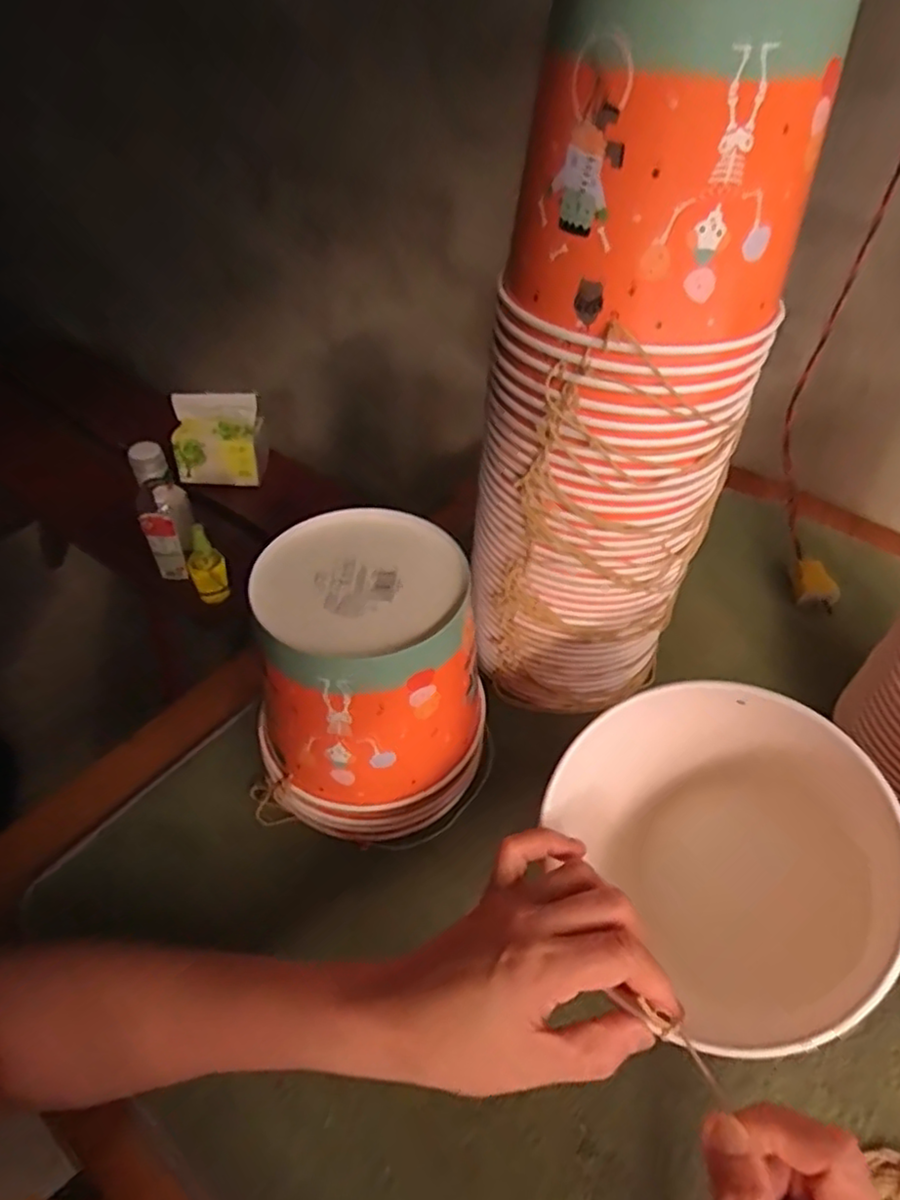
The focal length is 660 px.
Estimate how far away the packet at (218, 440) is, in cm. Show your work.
Edges: (170, 440), (260, 440)
Physical span ≈ 14.9 cm
Apparent span = 260 − 170 = 90 px
Distance from the camera = focal length × physical span ÷ apparent span = 660 × 14.9 ÷ 90 = 109.3 cm
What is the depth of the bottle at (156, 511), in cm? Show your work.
Edges: (150, 441), (178, 581)
Physical span ≈ 19.6 cm
Apparent span = √((178 − 150)² + (581 − 441)²) = 143 px
Distance from the camera = focal length × physical span ÷ apparent span = 660 × 19.6 ÷ 143 = 90.5 cm
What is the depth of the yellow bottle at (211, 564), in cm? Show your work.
Edges: (199, 523), (212, 605)
Physical span ≈ 11.3 cm
Apparent span = √((212 − 199)² + (605 − 523)²) = 83 px
Distance from the camera = focal length × physical span ÷ apparent span = 660 × 11.3 ÷ 83 = 89.9 cm
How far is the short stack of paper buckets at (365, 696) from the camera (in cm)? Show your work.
Edges: (365, 508), (365, 843)
Physical span ≈ 23.0 cm
Apparent span = 843 − 508 = 335 px
Distance from the camera = focal length × physical span ÷ apparent span = 660 × 23.0 ÷ 335 = 45.3 cm
